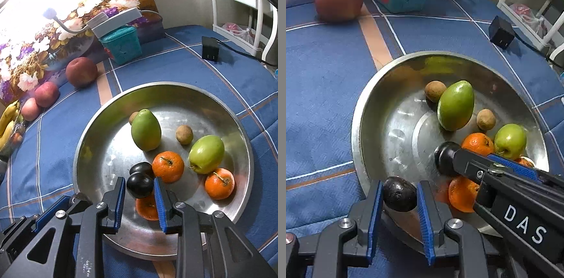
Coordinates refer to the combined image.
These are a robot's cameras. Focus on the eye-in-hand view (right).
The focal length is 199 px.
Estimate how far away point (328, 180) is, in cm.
17.0
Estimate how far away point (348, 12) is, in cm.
24.7
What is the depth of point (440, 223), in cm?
8.1
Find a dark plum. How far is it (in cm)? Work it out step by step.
Location: (399, 194)
Endpoints: (400, 177), (400, 212)
Size in the image = 212 − 177 = 35 px
True size ≈ 2.3 cm
Depth = focal length × true size ÷ size in the image = 199 × 2.3 ÷ 35 = 13.1 cm
